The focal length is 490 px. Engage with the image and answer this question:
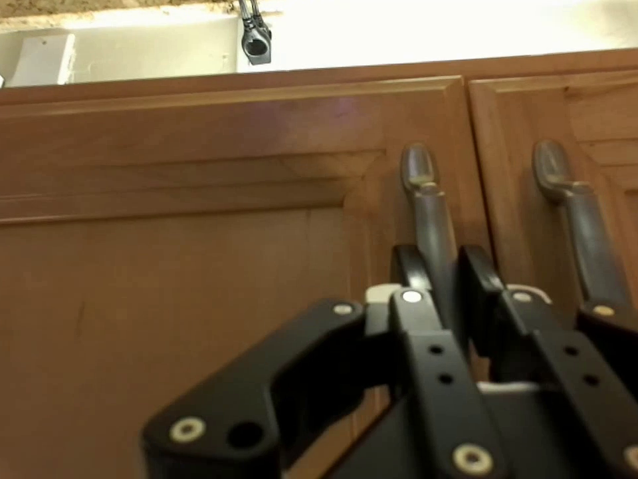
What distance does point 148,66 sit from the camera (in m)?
0.69

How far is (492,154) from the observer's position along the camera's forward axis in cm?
19.3

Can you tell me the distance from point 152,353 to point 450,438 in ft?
0.47

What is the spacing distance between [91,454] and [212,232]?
90 millimetres

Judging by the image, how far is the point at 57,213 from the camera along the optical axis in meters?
0.21

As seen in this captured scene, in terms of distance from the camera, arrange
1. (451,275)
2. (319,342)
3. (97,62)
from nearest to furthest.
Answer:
(319,342), (451,275), (97,62)

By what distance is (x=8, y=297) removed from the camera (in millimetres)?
201

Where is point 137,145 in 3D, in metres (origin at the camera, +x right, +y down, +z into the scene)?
(-0.075, -0.039, 0.210)

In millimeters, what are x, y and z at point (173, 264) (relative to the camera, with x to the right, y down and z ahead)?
(-57, 10, 197)

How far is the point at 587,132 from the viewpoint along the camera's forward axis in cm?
19.2

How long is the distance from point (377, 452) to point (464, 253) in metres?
0.10

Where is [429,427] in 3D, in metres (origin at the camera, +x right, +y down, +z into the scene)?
(0.017, 0.029, 0.074)

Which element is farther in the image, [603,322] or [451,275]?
[451,275]

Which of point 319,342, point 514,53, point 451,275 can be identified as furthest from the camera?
point 514,53

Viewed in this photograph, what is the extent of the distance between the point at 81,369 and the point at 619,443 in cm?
17.9

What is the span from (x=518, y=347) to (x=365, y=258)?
83 millimetres

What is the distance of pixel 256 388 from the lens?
9.3 cm

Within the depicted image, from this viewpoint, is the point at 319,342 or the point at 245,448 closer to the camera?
the point at 245,448

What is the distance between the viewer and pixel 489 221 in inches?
7.31

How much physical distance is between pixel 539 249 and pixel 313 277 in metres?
0.09

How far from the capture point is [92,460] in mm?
178

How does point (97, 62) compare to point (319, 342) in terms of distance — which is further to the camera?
point (97, 62)

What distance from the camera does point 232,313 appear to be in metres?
0.19
